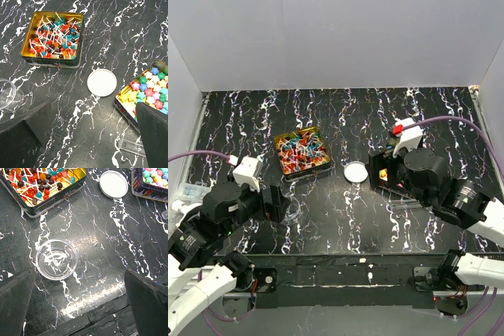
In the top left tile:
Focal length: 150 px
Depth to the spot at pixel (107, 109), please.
42.0cm
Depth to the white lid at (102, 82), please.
44.8cm
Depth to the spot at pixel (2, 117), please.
45.0cm
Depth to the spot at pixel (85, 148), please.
39.2cm
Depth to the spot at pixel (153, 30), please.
49.5cm
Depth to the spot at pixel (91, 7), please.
55.8cm
